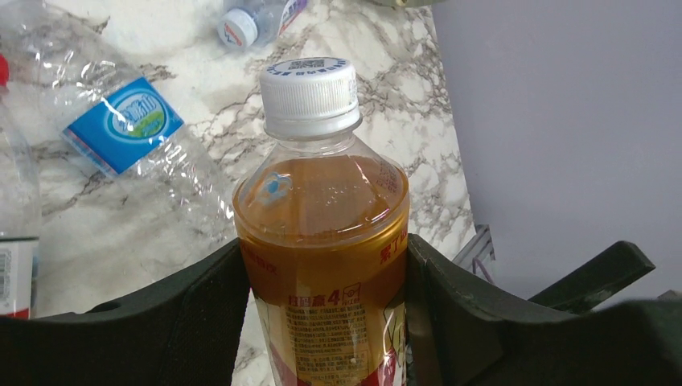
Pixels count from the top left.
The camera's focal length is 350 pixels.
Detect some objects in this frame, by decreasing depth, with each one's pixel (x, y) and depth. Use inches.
clear plastic bottle: [100, 103]; 8.1 in
clear plastic bottle: [322, 223]; 4.3 in

